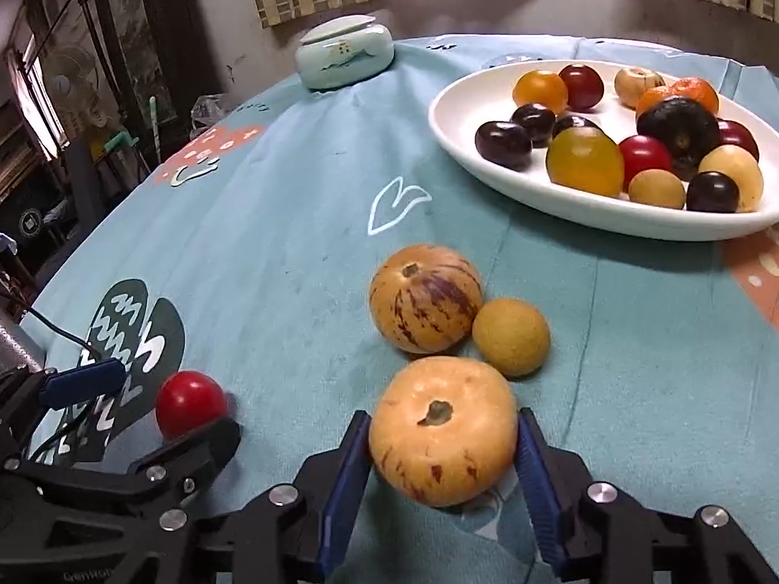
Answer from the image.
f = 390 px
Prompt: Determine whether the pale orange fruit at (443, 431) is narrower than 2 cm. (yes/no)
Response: No

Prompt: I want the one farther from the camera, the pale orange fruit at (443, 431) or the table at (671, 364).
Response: table

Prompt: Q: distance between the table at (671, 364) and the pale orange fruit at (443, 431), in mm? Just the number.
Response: 92

